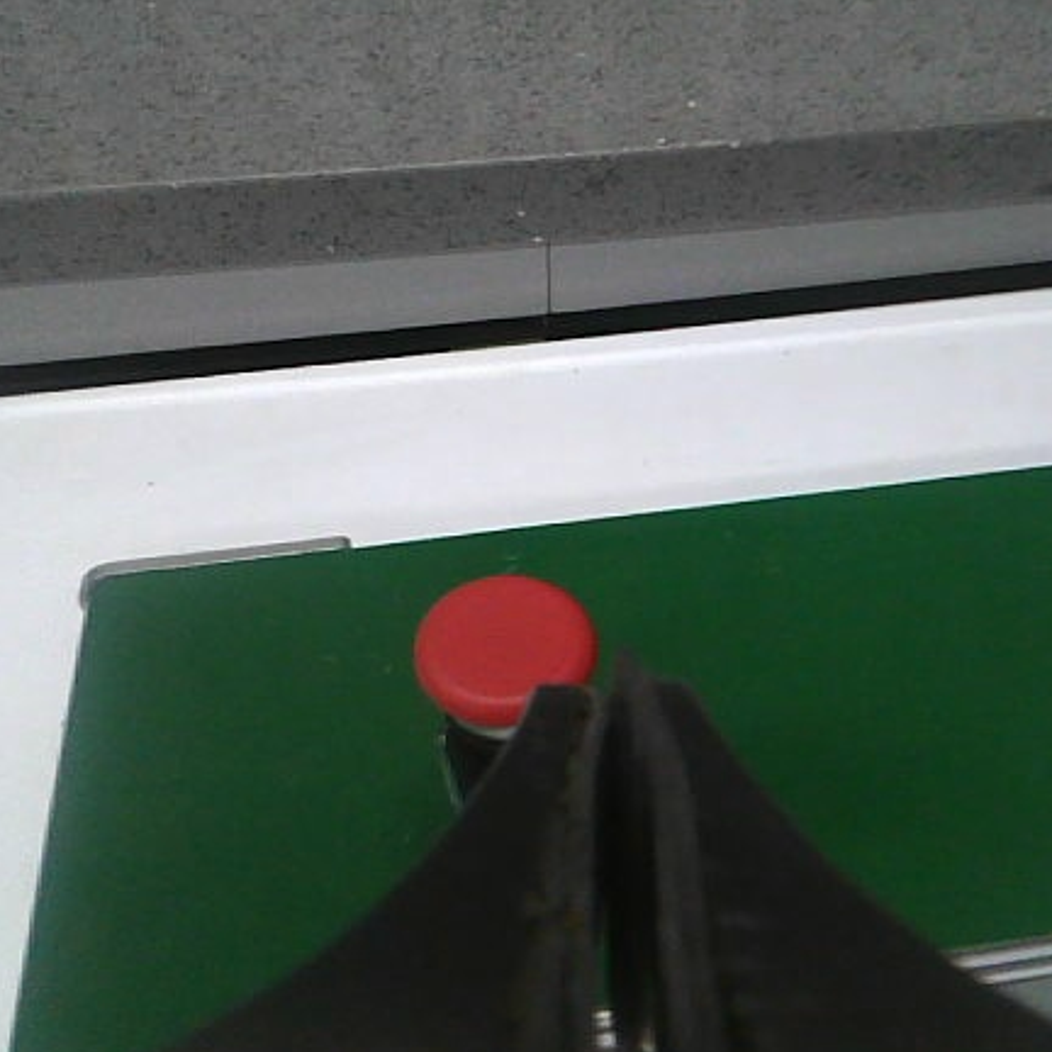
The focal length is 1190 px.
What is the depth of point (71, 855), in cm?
29.9
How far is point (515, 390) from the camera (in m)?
0.517
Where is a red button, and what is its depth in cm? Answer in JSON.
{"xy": [502, 636], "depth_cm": 25.7}
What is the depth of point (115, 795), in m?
0.310
